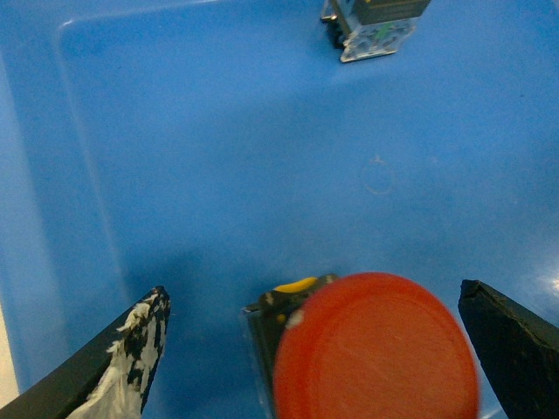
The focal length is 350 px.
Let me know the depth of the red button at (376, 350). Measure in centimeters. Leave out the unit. 6.1
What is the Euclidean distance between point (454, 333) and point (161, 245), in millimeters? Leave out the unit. 100
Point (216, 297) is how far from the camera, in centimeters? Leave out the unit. 12.8
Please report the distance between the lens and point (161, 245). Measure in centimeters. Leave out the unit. 12.9
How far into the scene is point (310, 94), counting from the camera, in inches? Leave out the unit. 6.4
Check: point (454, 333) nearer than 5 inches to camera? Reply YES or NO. YES
